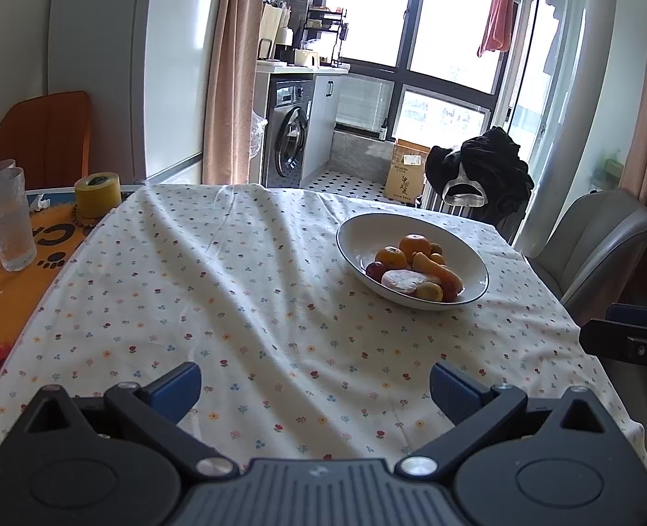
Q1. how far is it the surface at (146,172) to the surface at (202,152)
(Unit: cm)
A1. 31.7

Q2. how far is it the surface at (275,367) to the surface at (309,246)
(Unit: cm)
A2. 22.3

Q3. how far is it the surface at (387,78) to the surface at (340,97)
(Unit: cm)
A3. 44.0

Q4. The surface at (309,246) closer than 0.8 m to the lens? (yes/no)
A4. yes

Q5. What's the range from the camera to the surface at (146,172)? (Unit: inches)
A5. 38.1

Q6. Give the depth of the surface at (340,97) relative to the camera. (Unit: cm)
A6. 277.9

